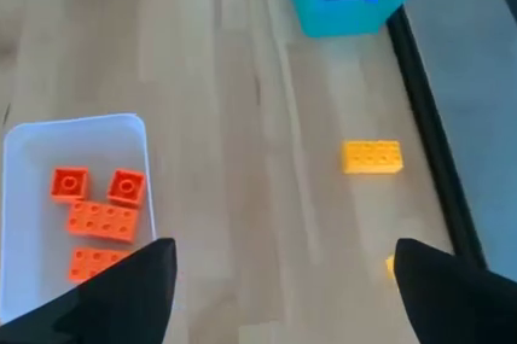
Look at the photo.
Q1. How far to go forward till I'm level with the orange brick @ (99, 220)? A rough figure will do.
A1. 0.25 m

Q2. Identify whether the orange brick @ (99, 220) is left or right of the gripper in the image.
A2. left

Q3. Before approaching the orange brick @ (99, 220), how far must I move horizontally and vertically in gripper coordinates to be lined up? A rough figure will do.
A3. 0.15 m to the left, 0.10 m down

